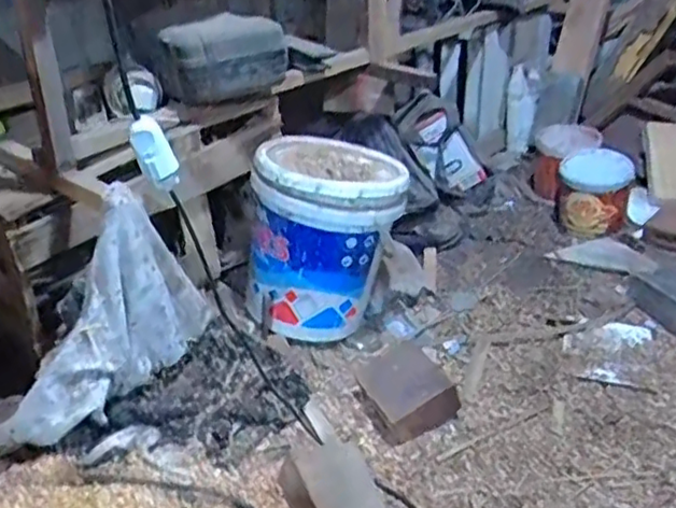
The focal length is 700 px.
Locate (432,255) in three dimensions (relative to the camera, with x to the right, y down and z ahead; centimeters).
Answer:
(24.8, 0.4, 183.8)

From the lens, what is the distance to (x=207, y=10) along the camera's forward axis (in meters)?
1.907

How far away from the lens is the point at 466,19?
2.195 m

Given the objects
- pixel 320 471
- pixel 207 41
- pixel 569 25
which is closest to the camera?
pixel 320 471

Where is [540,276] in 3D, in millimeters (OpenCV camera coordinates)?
(498, 54, 1714)

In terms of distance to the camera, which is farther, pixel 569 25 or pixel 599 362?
pixel 569 25

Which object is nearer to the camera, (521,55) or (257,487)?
(257,487)

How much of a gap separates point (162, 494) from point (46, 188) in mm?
523

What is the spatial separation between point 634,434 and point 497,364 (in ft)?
0.954

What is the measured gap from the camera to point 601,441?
4.014ft

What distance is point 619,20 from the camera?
250.9 cm

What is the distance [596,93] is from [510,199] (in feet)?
1.780

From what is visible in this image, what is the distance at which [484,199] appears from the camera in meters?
2.017

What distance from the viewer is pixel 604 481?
113.8 centimetres

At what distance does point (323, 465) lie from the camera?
1.022 meters

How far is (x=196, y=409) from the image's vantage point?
1143mm

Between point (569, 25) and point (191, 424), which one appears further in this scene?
point (569, 25)

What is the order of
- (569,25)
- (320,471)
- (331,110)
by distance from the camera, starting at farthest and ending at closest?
(569,25)
(331,110)
(320,471)

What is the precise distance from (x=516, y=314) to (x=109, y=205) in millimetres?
947

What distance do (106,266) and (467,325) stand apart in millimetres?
812

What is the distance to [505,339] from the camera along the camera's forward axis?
1.500m

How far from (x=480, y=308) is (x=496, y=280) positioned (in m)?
0.131

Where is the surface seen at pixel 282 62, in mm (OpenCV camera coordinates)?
(-104, -359, 1312)
